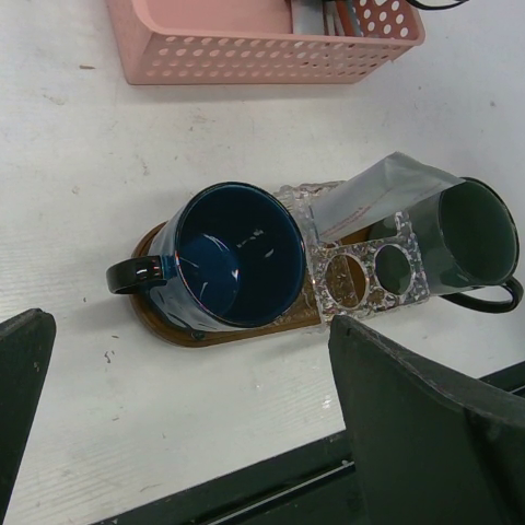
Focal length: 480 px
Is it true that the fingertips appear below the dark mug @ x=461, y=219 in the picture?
yep

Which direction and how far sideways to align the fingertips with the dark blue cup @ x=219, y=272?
right: 0.6 inches

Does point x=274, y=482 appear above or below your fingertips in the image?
below

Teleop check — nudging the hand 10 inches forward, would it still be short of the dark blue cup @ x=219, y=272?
nope

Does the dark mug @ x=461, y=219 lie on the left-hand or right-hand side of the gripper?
right

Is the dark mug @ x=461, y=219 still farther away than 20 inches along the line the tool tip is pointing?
nope

